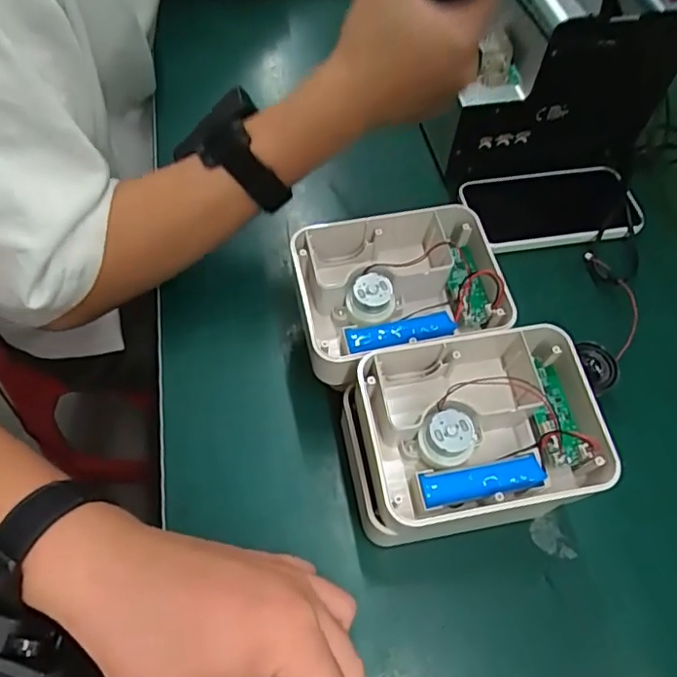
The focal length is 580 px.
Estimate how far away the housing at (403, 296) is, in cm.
37.7
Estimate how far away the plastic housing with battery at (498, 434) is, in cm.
33.0
